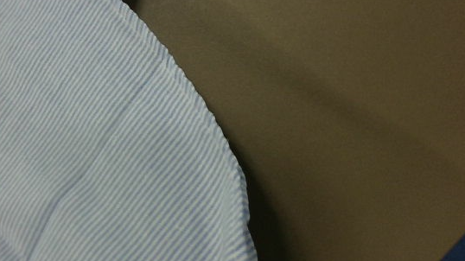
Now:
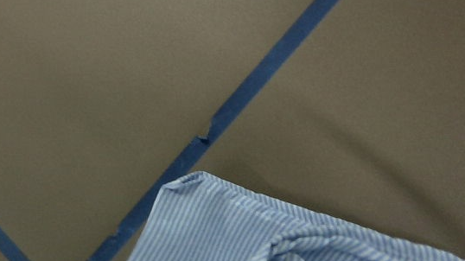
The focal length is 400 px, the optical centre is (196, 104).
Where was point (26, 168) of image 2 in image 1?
out of view
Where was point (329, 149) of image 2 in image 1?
out of view
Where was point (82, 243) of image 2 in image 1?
out of view
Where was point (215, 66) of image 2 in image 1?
out of view
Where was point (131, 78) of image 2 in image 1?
out of view
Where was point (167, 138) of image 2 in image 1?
out of view
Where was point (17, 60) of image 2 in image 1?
out of view
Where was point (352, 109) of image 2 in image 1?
out of view
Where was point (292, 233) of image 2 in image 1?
out of view
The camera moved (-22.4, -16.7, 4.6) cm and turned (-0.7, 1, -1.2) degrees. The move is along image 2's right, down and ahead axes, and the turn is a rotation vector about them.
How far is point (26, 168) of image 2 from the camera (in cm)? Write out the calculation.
In image 1: out of view, so can't triangulate
Depth: about 23.7 cm
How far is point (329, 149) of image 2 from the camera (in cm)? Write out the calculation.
In image 1: out of view, so can't triangulate
Depth: about 20.1 cm
